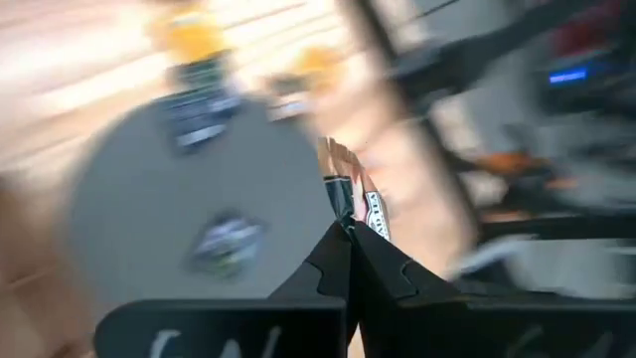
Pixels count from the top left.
Q: How far back from the lens is the pale tan tea sachet at 350,194, in mm?
A: 107
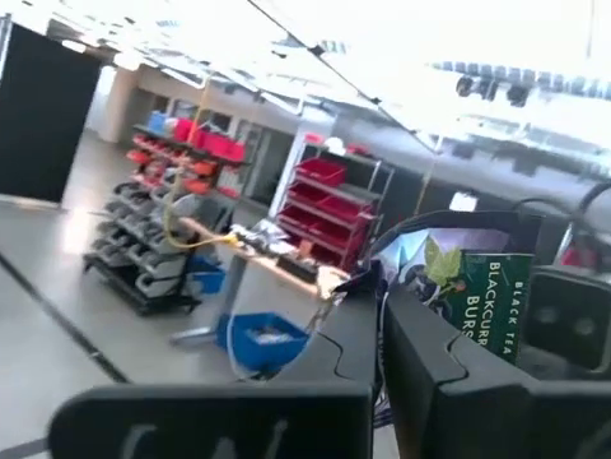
Q: How far back from the lens is the surface at 287,204, in mm?
A: 6220
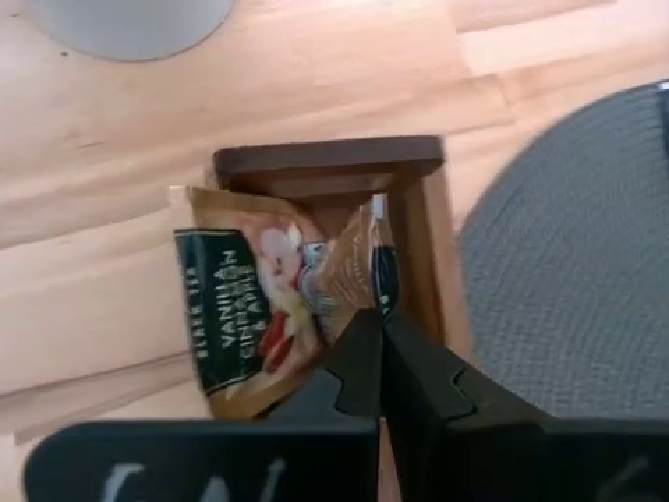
Q: How far back from the lens is the surface at 17,176, in mm?
A: 178
